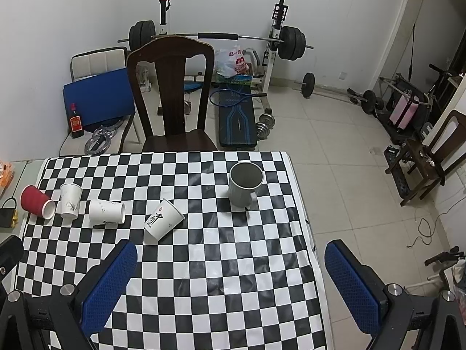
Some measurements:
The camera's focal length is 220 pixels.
If you number the objects in this photo along a horizontal line so that the white paper cup at (167, 216) gets a smaller number than the red paper cup at (46, 206), do you start counting from the left or right? Right
Which sideways nudge to the white paper cup at (167, 216) is the risky one with the red paper cup at (46, 206) nearby, left or right from the camera's view? Left
